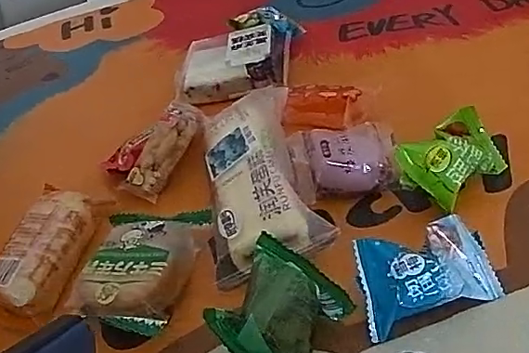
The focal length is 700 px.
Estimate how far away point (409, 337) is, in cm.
29.1
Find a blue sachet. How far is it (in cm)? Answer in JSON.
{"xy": [421, 276], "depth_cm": 28.0}
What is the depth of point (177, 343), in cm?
30.6
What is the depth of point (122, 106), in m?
0.482
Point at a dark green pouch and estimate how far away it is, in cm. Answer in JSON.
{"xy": [281, 323], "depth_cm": 27.3}
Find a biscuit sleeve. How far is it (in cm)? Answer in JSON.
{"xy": [37, 254], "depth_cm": 32.9}
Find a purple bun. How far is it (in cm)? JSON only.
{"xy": [346, 158], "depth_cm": 35.3}
